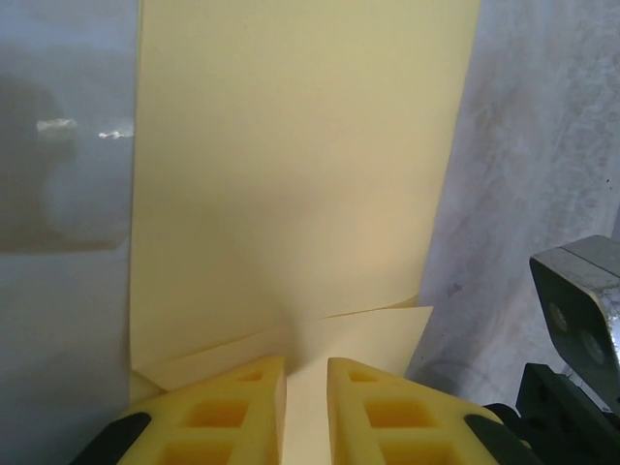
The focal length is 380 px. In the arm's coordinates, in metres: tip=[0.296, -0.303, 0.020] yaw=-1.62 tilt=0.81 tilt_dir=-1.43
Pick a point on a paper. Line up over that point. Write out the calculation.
Paper: at (295, 120)
Where the gripper would land: (292, 365)
Offset right in the picture ≈ 0.001 m
Offset up in the picture ≈ 0.059 m
Picture right, in the arm's axes = (cos(yaw), sin(yaw)) = (cos(-1.62), sin(-1.62)) = (-0.049, -0.999)
Picture up, in the arm's axes = (-sin(yaw), cos(yaw)) = (0.999, -0.049)
Move = offset right × picture right + offset up × picture up = 0.001 × (-0.049, -0.999) + 0.059 × (0.999, -0.049) = (0.059, -0.004) m
Target = tip + move = (0.296, -0.303) + (0.059, -0.004) = (0.355, -0.307) m
Distance to move = √(0.059² + (-0.004)²) = 0.059 m
Lined up already (within 0.02 m)? 0.059 ≥ 0.02, so no
